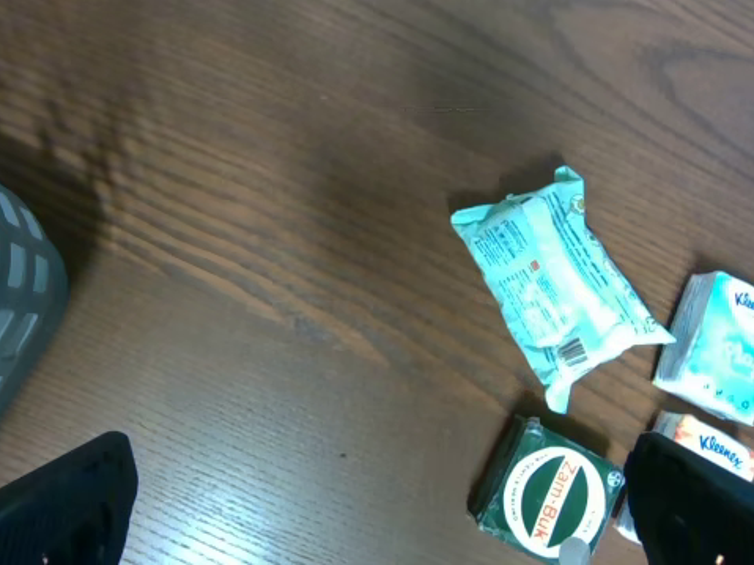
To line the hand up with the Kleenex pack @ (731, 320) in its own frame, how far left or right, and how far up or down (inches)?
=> The sideways and vertical offset from the gripper's axis to the Kleenex pack @ (731, 320) is 7.9 in to the right and 2.9 in down.
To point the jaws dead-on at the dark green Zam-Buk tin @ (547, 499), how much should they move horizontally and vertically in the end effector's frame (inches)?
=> The sideways and vertical offset from the gripper's axis to the dark green Zam-Buk tin @ (547, 499) is 3.5 in to the right and 5.8 in down.
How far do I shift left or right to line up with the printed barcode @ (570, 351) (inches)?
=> For the printed barcode @ (570, 351): 4.1 in to the right.
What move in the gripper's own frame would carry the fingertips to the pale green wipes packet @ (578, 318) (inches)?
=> The TCP reaches the pale green wipes packet @ (578, 318) after a tool-frame translation of 4.2 in to the right, 2.5 in down and 6.5 in forward.
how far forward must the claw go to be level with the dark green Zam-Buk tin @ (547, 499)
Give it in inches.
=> About 4.7 in, forward only.
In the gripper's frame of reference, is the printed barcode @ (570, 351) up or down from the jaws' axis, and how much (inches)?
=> The gripper's vertical error to the printed barcode @ (570, 351), expressed in its own frame, is 3.2 in down.
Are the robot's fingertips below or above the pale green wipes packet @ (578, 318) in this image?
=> In the image, the robot's fingertips are below the pale green wipes packet @ (578, 318).
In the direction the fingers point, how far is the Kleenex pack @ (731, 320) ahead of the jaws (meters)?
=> Something like 0.177 m.
